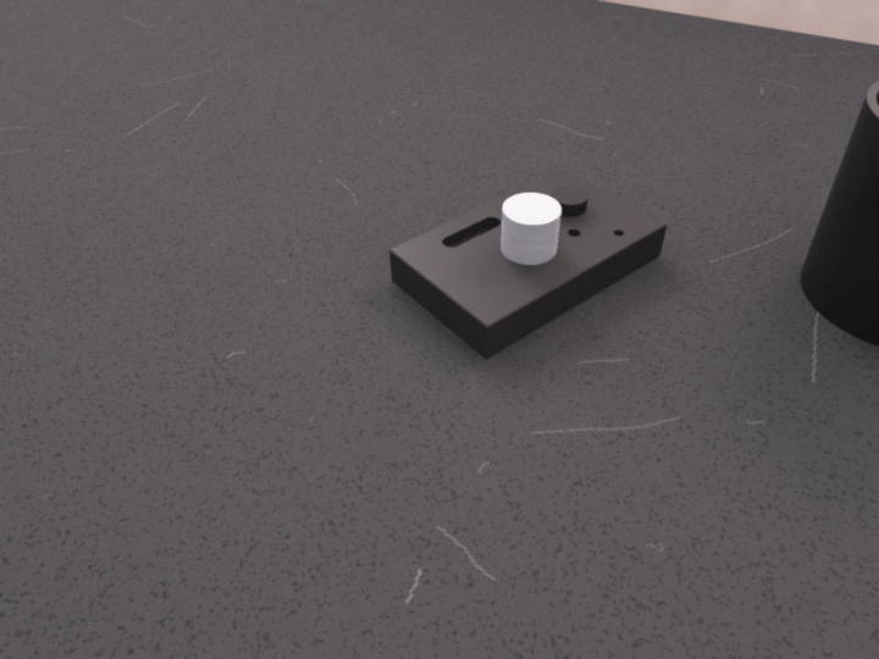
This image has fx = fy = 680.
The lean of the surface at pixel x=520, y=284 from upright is 90 degrees.
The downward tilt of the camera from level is 43 degrees.
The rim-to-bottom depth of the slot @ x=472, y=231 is 0.5 centimetres.
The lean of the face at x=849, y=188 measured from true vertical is 2 degrees.
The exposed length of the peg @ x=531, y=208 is 1.9 centimetres.
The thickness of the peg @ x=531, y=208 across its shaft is 2.3 centimetres.
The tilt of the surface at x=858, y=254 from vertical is 2 degrees.
